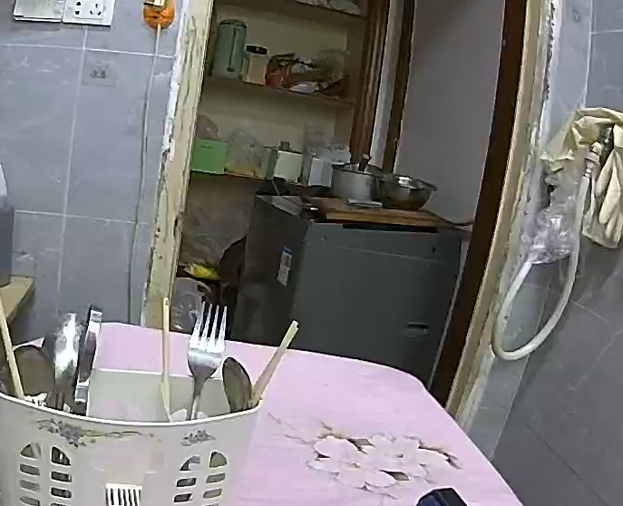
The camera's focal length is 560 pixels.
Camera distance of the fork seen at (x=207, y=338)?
41 centimetres

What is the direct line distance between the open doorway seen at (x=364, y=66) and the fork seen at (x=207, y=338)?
208 centimetres

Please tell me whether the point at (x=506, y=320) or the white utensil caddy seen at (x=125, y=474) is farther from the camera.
the point at (x=506, y=320)

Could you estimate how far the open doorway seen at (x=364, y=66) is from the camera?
228 centimetres

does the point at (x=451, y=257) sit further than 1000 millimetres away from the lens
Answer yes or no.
yes

